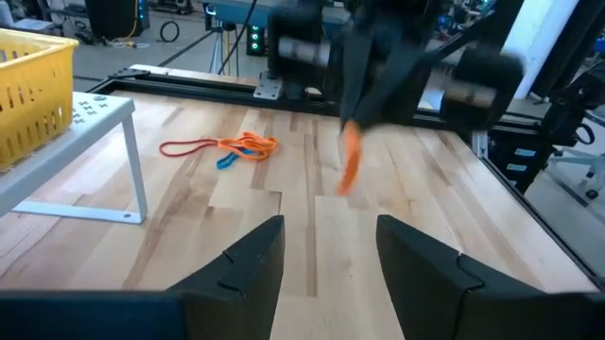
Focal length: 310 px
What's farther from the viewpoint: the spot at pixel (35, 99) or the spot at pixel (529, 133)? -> spot at pixel (529, 133)
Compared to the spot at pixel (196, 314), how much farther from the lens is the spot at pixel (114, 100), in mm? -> 224
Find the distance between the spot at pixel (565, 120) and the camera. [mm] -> 651
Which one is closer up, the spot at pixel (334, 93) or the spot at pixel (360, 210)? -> spot at pixel (334, 93)
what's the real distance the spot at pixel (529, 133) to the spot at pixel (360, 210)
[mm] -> 521
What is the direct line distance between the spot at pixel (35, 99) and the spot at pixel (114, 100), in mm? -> 89
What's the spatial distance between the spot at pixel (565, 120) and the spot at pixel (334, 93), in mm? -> 677
